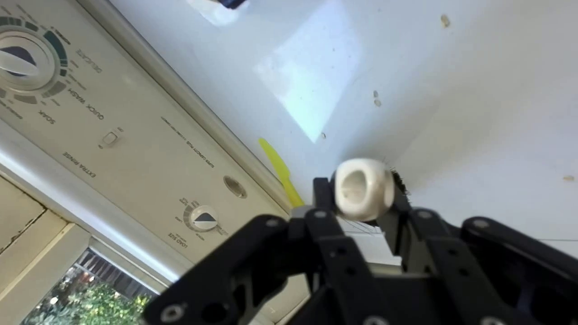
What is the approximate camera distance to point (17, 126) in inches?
15.12

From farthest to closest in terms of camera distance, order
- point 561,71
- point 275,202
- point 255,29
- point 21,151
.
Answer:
point 275,202, point 21,151, point 255,29, point 561,71

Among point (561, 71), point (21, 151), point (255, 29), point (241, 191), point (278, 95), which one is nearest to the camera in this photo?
point (561, 71)

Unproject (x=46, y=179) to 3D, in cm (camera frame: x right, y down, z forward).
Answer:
(-30.1, 2.0, 40.7)

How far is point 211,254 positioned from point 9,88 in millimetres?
414

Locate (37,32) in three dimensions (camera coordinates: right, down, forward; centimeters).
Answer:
(-28.4, -14.7, 37.1)

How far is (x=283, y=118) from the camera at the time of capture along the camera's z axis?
38.2 cm

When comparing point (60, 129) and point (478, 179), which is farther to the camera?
point (60, 129)

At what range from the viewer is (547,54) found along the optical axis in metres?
0.212

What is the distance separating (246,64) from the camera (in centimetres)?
34.5

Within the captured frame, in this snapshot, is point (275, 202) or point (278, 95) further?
point (275, 202)

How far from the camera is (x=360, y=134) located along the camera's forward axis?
0.341 metres

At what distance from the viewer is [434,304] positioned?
0.280ft

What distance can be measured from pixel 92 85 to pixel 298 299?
451 millimetres

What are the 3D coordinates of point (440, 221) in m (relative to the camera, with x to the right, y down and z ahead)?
(0.055, 0.021, 0.123)

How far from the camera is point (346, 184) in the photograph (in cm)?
15.2

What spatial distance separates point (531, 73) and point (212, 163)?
378mm

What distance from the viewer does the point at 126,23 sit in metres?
0.397

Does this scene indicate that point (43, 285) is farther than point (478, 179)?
Yes

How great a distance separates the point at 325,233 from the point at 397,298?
0.033 metres

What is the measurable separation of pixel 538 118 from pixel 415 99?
8.8cm

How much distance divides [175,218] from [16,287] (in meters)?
0.361

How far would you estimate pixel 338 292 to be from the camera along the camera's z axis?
7.8cm
